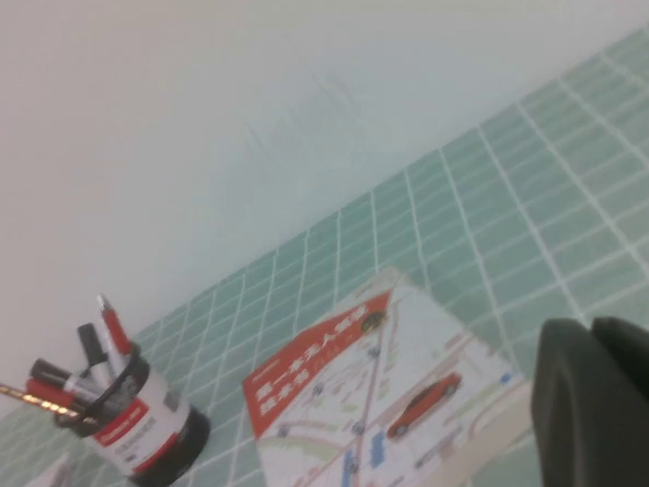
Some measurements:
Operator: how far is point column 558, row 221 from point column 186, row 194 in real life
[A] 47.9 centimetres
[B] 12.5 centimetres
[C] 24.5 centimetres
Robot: A
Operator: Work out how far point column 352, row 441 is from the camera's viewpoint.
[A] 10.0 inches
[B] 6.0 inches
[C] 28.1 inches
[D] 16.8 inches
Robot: D
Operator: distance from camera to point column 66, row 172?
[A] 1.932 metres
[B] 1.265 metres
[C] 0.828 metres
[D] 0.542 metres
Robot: C
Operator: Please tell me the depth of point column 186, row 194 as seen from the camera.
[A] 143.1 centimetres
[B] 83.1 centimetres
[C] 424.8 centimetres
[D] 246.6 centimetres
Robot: B
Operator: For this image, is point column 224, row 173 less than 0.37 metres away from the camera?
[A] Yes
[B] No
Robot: B
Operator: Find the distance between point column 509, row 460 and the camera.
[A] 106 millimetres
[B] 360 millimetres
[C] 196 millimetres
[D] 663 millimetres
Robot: B
